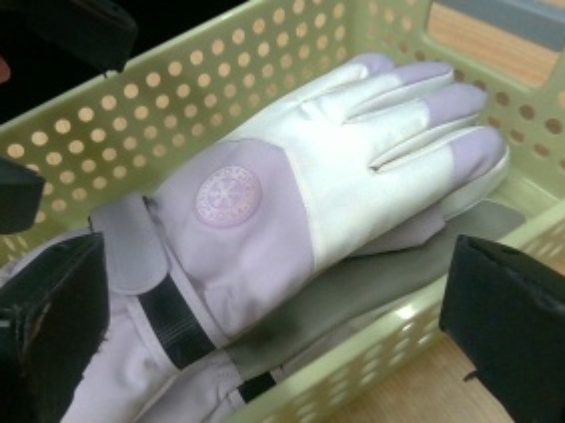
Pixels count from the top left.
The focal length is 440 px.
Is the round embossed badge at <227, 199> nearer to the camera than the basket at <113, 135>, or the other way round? the round embossed badge
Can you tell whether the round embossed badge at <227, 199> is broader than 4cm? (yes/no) no
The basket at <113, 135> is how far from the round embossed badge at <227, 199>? 120mm
